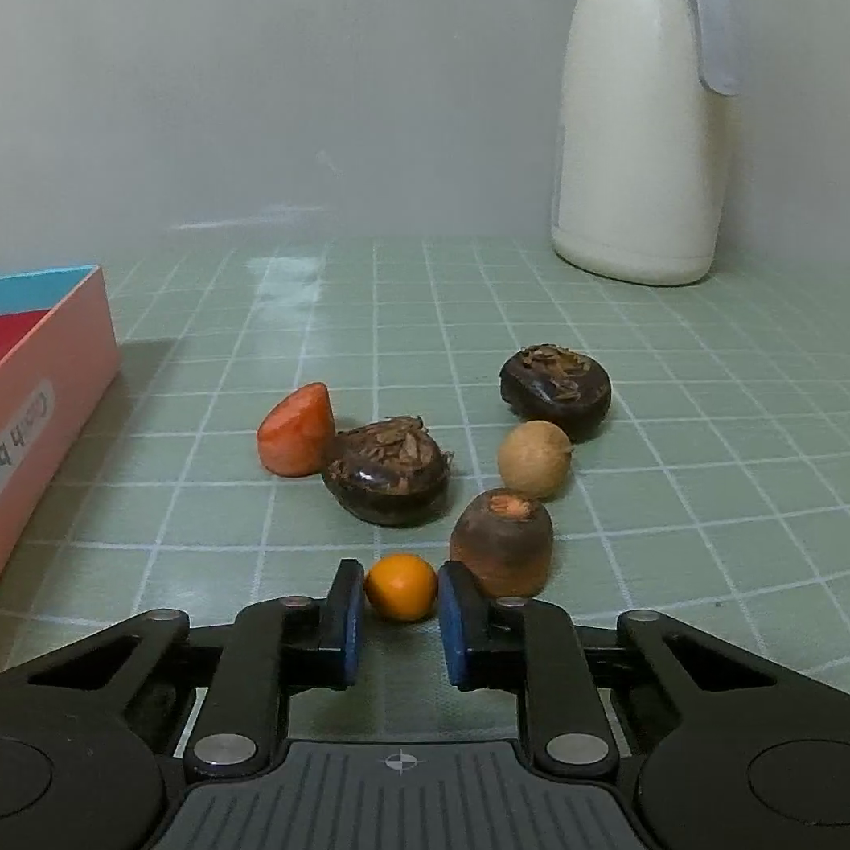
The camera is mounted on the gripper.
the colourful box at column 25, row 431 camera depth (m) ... 0.194
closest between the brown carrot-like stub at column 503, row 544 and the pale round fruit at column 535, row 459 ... brown carrot-like stub
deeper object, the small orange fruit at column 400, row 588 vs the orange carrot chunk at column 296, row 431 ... orange carrot chunk
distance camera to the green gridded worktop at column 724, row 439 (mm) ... 238
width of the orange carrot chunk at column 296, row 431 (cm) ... 2.9
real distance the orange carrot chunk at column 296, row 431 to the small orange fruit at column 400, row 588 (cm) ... 8.1
